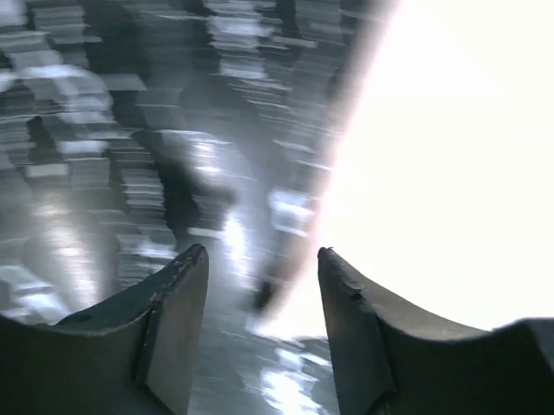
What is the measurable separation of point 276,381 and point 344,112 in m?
0.193

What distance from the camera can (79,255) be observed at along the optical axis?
0.198m

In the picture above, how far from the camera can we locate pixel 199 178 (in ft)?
0.706

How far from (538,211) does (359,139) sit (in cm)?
19.9

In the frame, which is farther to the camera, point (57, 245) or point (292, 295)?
point (292, 295)

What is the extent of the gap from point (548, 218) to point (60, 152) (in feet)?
1.280

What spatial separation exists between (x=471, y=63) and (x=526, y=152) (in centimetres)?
9.6

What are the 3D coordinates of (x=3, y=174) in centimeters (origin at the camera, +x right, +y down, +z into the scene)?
(-13.9, -1.7, 18.0)

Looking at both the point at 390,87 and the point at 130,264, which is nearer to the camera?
the point at 130,264

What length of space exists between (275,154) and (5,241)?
0.156 m

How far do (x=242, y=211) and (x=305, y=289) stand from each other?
7.3 centimetres

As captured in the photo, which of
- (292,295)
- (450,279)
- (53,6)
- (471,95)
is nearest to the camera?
(53,6)

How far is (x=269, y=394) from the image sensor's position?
0.257m

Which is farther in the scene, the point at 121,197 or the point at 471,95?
the point at 471,95

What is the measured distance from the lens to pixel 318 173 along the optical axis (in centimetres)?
24.2

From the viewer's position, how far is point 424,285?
29.2 cm

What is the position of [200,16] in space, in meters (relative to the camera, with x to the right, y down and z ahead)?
(-0.042, -0.107, 0.201)

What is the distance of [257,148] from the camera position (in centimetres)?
22.5

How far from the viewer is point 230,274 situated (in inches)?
9.12

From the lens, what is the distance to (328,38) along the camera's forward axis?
0.230 metres

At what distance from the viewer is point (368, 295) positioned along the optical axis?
0.308 ft

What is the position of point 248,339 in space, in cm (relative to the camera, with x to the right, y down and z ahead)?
(-1.9, 8.9, 24.4)

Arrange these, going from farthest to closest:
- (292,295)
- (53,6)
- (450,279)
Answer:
1. (450,279)
2. (292,295)
3. (53,6)
